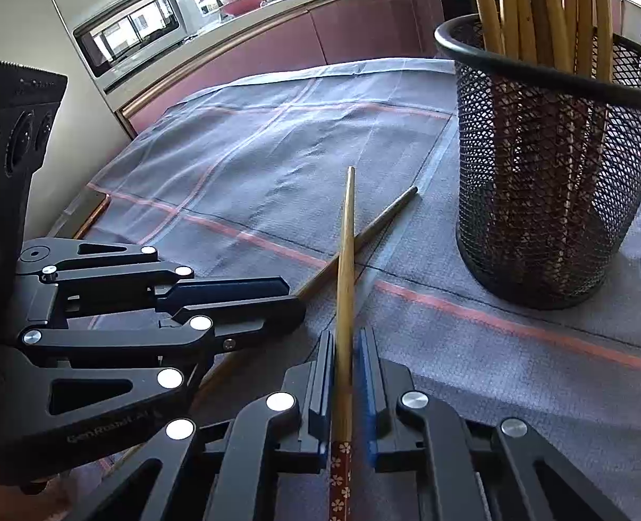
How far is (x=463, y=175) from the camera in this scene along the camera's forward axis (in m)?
0.109

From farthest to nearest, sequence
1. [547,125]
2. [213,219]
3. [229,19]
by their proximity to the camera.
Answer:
[229,19] → [213,219] → [547,125]

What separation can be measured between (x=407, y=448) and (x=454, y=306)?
72 mm

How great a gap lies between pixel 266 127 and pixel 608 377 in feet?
0.976

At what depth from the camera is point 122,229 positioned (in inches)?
9.71

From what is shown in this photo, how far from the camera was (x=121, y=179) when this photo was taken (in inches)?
12.91

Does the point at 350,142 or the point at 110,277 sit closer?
the point at 110,277

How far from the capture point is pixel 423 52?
171.2 centimetres

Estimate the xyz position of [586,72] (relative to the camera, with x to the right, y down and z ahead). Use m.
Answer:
(0.095, -0.069, 0.072)

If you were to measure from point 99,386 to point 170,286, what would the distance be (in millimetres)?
60

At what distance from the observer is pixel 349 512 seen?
0.085m

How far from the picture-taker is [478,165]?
93 millimetres

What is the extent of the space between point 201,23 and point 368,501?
1.077 metres

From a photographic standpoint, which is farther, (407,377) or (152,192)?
(152,192)

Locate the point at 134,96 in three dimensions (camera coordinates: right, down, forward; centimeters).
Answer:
(-39.1, -33.5, 52.4)

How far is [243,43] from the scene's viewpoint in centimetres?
69.3

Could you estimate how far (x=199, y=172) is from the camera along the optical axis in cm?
25.6

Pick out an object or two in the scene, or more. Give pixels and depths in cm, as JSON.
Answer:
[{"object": "chopstick", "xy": [345, 265], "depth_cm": 13.5}]
